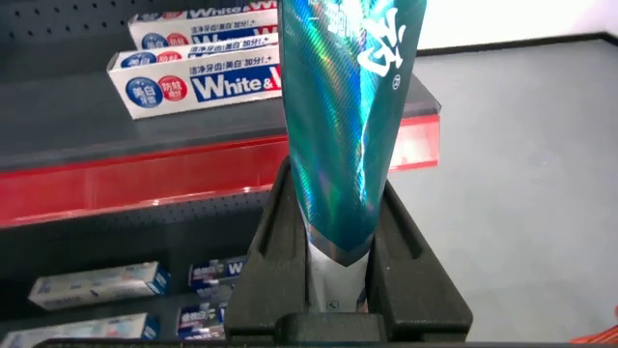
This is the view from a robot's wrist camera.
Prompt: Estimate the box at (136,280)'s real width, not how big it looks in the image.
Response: 6.3 centimeters wide.

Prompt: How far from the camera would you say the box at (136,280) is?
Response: It's roughly 56.7 centimeters from the lens.

